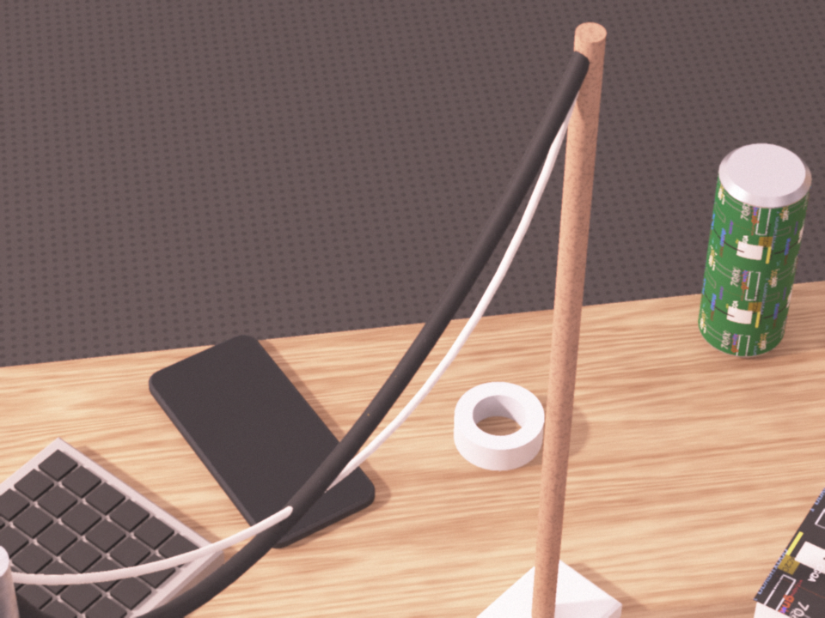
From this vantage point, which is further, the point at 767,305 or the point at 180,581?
the point at 767,305

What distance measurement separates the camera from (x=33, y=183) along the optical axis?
8.288 feet

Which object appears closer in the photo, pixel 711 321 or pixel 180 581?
pixel 180 581

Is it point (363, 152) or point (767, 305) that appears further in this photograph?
point (363, 152)

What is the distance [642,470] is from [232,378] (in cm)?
24.9

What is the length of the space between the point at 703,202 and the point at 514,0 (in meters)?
0.384

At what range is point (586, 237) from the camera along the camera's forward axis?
42.69 inches

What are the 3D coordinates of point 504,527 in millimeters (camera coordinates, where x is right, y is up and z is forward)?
(52, -124, 1358)

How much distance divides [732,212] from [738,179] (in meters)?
0.019

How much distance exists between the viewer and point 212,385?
1420 mm

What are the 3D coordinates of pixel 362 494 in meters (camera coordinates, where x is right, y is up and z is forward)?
(-0.029, -0.106, 1.363)

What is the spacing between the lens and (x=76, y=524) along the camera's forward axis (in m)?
1.335

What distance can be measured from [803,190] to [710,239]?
0.236 feet

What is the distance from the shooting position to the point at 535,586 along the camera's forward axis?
1273 mm

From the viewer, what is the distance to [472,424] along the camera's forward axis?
4.549 feet

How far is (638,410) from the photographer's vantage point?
55.92 inches

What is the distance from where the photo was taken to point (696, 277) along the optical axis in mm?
2439
